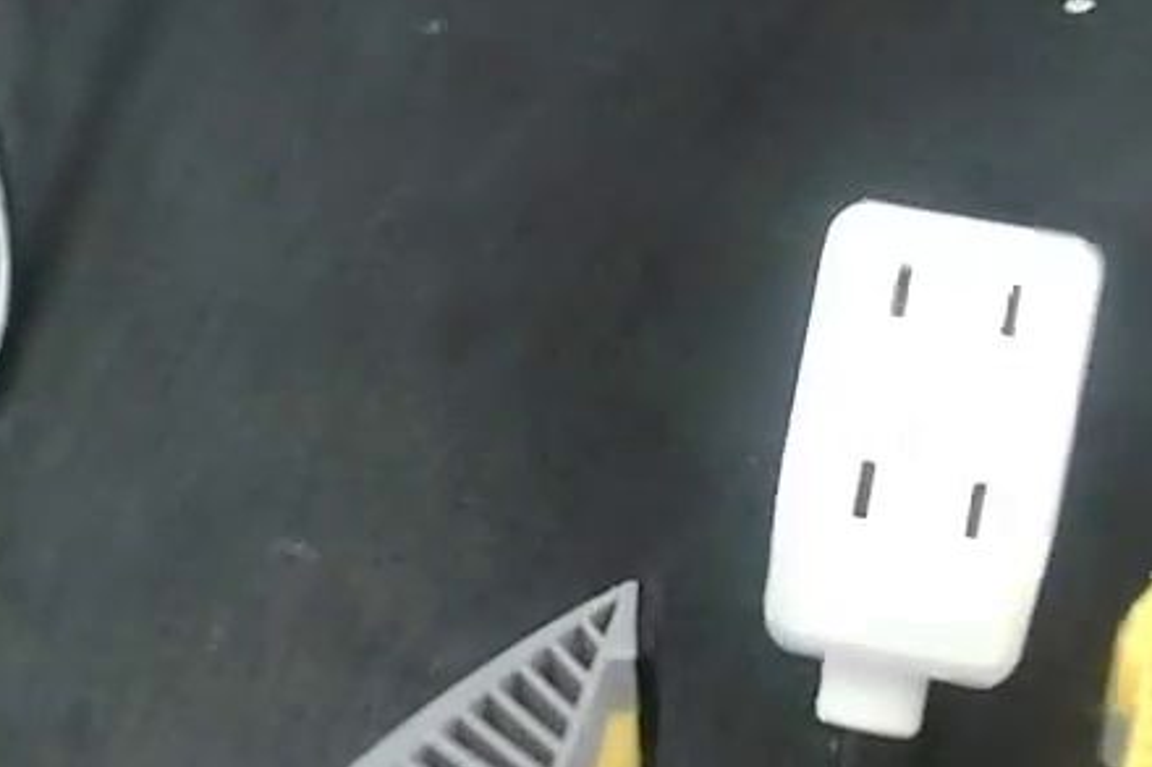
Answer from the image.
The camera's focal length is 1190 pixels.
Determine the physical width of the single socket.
It measures about 2.8 cm.
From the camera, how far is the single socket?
The depth is 11.9 cm.
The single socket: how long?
around 5.4 cm
